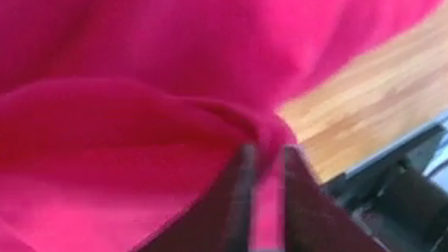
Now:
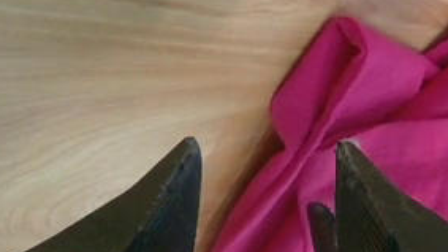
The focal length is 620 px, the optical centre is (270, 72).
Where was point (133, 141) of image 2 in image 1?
out of view
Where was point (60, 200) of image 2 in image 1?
out of view
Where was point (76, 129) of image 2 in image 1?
out of view
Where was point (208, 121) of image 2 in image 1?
out of view
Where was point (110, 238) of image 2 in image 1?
on the gripper
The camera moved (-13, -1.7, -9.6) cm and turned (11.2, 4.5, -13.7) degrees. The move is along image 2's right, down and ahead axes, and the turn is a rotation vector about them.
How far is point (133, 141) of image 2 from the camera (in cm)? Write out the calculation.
In image 1: out of view, so can't triangulate
Depth ~ 20.2 cm
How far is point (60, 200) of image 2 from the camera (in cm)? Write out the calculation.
In image 1: out of view, so can't triangulate
Depth ~ 19.7 cm
